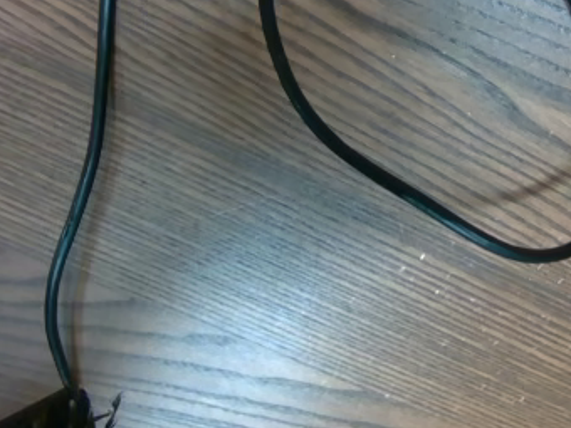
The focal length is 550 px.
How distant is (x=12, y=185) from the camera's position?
0.819 feet

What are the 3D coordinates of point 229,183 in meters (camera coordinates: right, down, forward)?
(-0.023, -0.013, 0.236)

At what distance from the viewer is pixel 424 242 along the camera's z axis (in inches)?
9.24

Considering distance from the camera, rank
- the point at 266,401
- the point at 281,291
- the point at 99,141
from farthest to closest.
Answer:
the point at 266,401
the point at 281,291
the point at 99,141

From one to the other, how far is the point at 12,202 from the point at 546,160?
0.228 metres

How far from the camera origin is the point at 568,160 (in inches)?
8.34

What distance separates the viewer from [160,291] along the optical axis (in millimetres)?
261

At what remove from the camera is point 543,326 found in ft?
0.797

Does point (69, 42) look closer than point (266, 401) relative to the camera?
Yes

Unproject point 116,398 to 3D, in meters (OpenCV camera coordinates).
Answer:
(-0.085, 0.094, 0.290)

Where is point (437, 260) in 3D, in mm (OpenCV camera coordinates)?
(68, 21, 237)

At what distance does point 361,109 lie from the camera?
0.216 m

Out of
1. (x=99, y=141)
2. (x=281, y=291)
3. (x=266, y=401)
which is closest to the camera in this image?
(x=99, y=141)

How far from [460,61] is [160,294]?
168 millimetres

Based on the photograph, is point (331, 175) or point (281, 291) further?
point (281, 291)

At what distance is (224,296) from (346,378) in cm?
7.4

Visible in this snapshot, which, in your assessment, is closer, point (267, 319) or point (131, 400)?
point (267, 319)

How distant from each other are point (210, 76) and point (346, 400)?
0.169 meters

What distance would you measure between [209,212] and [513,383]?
170 millimetres

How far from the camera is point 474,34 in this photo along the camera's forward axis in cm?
19.9

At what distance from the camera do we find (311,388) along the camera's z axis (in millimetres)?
274

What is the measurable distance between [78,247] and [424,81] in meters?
0.167

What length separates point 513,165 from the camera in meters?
0.216
